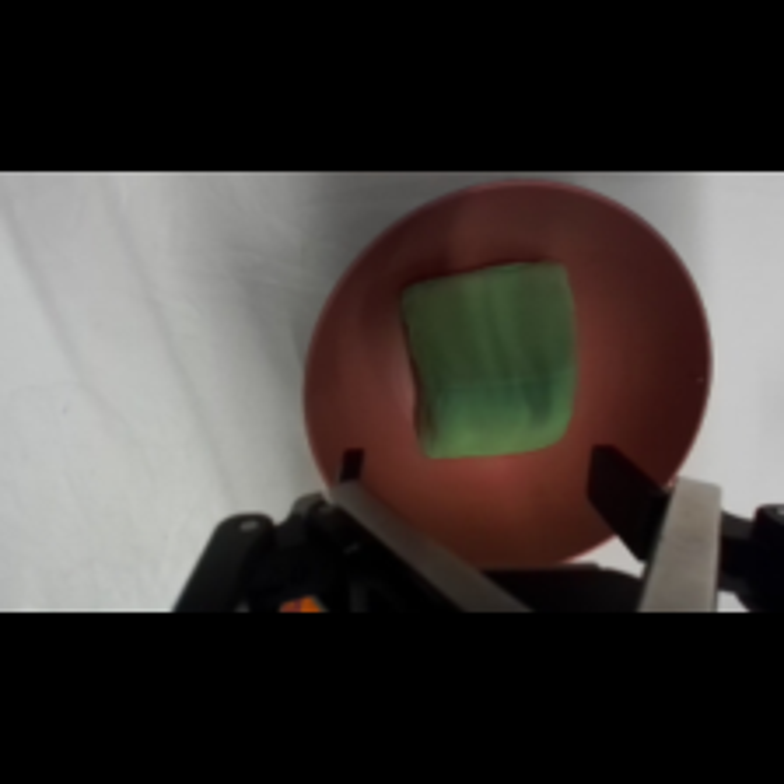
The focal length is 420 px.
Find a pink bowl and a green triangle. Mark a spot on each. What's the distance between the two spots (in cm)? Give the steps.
Pink bowl: at (358, 351), depth ≈ 20.6 cm
Green triangle: at (495, 362), depth ≈ 18.5 cm
Gap across the image ≈ 6.2 cm
Depth gap = 20.6 − 18.5 = 2.1 cm
Straight-line distance = √(gap across the image² + depth gap²) = √(6.2² + 2.1²) = 6.5 cm
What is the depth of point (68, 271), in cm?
20.9
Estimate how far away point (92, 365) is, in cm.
22.3
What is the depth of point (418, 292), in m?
0.193
